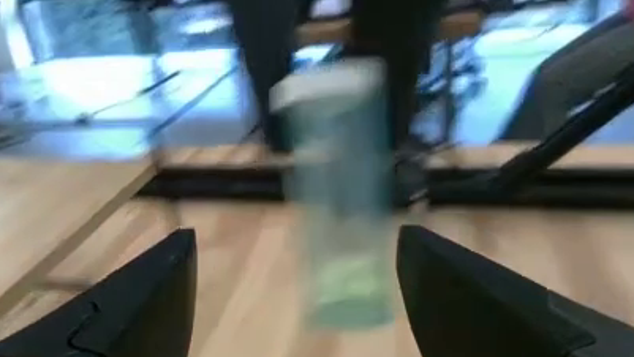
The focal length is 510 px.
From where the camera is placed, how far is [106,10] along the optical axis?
4.011 meters

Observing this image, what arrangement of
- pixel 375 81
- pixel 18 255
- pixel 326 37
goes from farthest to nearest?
pixel 326 37, pixel 18 255, pixel 375 81

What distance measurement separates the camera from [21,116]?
3.618m

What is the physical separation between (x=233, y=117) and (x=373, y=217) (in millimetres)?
3252

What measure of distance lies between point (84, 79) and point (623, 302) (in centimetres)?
441.5

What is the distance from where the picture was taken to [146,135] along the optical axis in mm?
3225

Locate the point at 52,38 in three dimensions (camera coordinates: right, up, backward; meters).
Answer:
(-2.242, 1.188, -4.043)

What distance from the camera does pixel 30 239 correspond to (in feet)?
1.023

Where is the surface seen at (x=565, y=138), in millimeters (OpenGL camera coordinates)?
(252, 42, -561)

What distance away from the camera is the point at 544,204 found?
593 millimetres

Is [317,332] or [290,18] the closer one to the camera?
[290,18]

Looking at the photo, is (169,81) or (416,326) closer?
(416,326)

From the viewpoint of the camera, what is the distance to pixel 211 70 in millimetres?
4290

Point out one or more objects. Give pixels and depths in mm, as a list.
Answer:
- teal medicine bottle [342, 195]: 128 mm

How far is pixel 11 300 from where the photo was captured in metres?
0.265

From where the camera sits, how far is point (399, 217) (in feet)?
1.965

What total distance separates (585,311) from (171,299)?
0.194 ft

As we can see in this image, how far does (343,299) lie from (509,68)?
3737mm
